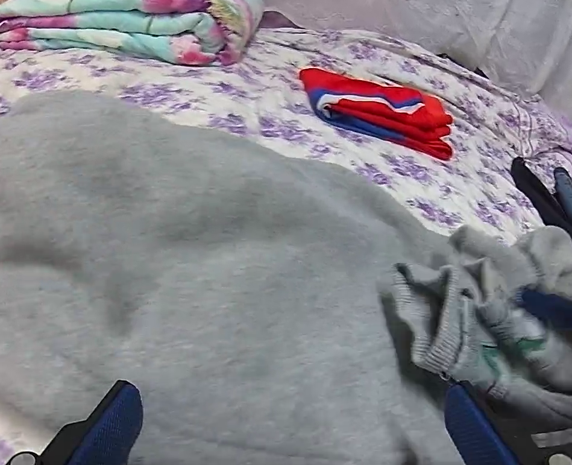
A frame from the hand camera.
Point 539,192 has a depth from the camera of 21.6 in.
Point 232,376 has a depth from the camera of 5.4 in.
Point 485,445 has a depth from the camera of 2.9 in.
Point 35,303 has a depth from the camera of 4.3 in.
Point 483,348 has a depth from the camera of 6.6 in.
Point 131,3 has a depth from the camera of 17.4 in.
